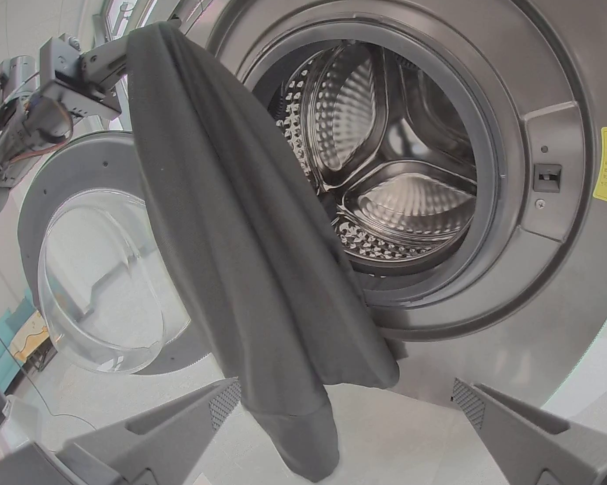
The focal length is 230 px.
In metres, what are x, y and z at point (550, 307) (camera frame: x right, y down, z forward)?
(0.232, 0.057, 0.134)

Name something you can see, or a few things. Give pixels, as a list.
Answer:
- floor (393, 473)

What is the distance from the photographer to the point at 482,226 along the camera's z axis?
0.509ft

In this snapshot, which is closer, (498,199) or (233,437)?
(498,199)

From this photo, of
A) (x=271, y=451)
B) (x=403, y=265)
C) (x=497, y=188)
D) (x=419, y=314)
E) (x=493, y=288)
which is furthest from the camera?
(x=271, y=451)

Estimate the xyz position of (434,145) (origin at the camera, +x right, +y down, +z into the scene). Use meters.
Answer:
(0.250, -0.198, 0.388)

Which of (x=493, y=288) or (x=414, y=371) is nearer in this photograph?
(x=493, y=288)

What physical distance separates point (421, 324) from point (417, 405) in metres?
0.283

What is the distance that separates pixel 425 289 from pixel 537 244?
0.424ft

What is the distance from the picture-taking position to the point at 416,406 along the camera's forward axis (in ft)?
1.224

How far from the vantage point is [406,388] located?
0.371m

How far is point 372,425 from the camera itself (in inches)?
14.98

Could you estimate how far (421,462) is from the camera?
27.0cm

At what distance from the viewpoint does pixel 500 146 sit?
0.121 metres

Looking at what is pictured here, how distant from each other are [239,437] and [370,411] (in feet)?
1.130

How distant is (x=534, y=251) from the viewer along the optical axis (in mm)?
133

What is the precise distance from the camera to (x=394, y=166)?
0.455 meters

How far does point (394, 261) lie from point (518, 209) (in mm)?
208
